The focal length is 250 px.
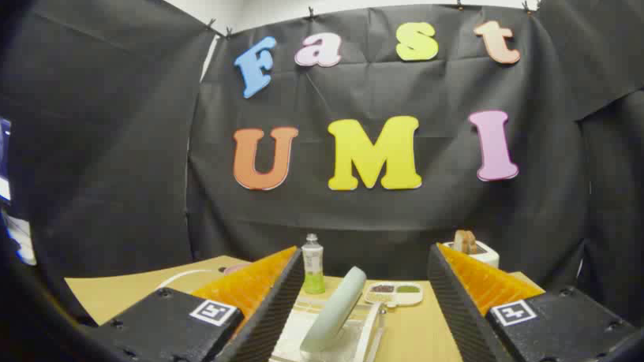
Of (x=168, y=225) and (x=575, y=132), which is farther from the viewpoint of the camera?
(x=168, y=225)

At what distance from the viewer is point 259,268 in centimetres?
12.6

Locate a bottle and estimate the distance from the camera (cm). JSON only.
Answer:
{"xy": [312, 265], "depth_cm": 67.8}

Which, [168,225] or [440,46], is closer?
[440,46]

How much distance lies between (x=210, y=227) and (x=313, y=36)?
44.21 inches

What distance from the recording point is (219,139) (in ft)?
3.64

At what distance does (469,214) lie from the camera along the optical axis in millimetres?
784

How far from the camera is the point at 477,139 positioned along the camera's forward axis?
0.79m

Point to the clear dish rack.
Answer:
[331, 352]

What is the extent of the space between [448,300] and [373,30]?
1212mm

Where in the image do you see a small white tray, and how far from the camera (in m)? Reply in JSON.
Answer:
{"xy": [395, 292], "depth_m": 0.627}

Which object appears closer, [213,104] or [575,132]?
[575,132]

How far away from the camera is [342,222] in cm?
91.9

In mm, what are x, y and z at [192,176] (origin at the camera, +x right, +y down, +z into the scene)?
(-615, -6, 1093)

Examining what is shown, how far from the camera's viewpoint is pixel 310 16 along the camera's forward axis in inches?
41.84

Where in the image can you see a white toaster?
[472,249]

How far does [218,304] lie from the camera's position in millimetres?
81

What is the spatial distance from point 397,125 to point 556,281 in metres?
1.00

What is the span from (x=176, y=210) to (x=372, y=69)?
111.7cm

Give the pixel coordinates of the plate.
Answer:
(335,319)

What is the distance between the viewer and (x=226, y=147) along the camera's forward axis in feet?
3.61

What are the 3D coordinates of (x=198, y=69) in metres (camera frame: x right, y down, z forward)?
(-0.707, -0.649, 1.133)
